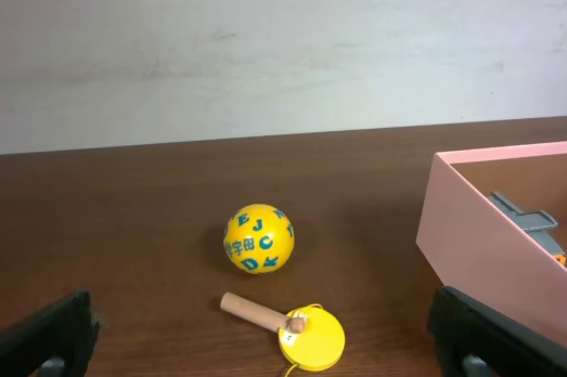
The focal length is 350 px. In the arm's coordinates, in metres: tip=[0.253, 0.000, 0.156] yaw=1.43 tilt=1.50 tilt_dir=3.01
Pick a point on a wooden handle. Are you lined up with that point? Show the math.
Wooden handle: pixel (256, 312)
Spot straight below the gripper: below the picture
Error right in the picture ≈ -0.016 m
Error up in the picture ≈ 0.126 m
Picture right, in the arm's axes = (cos(yaw), sin(yaw)) = (cos(1.43), sin(1.43)) = (0.140, 0.990)
Picture up, in the arm's axes = (-sin(yaw), cos(yaw)) = (-0.990, 0.140)
Move = error right · picture right + error up · picture up = -0.016 · (0.140, 0.990) + 0.126 · (-0.990, 0.140) = (-0.127, 0.002) m
Goal = tip + move = (0.253, 0.000) + (-0.127, 0.002) = (0.126, 0.002) m
Distance to move = √((-0.127)² + 0.002²) = 0.127 m
Lined up (within 0.02 m)? 0.127 ≥ 0.02, so no
